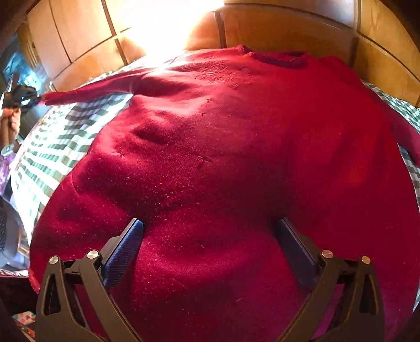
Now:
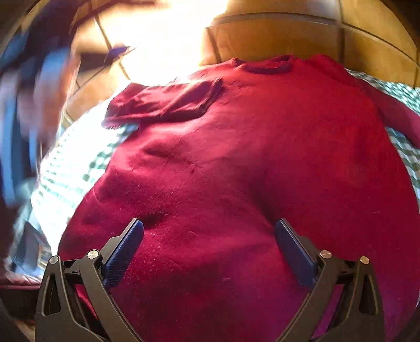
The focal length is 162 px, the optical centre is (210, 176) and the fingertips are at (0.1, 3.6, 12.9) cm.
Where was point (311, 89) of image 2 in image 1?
[325, 89]
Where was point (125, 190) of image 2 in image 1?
[110, 181]
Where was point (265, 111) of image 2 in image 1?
[278, 103]
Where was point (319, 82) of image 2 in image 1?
[334, 84]
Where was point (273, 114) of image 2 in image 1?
[286, 108]
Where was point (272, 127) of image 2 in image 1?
[286, 122]
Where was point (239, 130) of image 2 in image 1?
[251, 120]
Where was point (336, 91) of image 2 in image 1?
[350, 97]
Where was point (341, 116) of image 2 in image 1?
[355, 121]
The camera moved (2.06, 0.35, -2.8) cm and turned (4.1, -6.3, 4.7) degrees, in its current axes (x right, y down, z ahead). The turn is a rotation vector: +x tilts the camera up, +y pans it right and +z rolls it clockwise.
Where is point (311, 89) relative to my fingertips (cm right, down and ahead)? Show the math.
In image 1: (325, 89)
Lens distortion: too large to triangulate
Depth ~ 17.8 cm
Right of the camera ~ 14.8 cm
Down from the camera ~ -12.7 cm
From the fingertips = (right, down, depth) - fingertips = (14.8, -12.7, 17.8) - (0.1, 3.6, 12.9) = (14.7, -16.3, 4.9) cm
Would closing now pinch that exact spot? no
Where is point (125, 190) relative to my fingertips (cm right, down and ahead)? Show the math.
In image 1: (110, 181)
Lens distortion: too large to triangulate
Depth ~ 16.9 cm
Right of the camera ~ -9.9 cm
Down from the camera ~ 1.6 cm
From the fingertips = (right, down, depth) - fingertips = (-9.9, 1.6, 16.9) - (0.1, 3.6, 12.9) = (-10.0, -2.0, 4.0) cm
Would closing now pinch that exact spot? no
